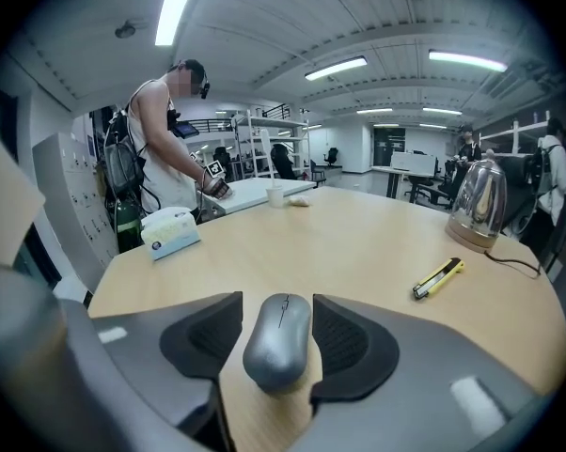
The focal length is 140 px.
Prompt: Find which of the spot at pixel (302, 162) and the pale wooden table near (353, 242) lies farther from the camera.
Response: The spot at pixel (302, 162).

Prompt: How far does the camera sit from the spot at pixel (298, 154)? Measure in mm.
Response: 3698 millimetres.

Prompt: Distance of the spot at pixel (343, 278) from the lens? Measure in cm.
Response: 20.8 centimetres.

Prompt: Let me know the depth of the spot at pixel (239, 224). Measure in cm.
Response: 42.7 centimetres.

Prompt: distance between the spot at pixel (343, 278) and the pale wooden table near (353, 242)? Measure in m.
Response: 0.109 metres.

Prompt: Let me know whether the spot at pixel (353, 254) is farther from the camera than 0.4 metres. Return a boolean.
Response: False

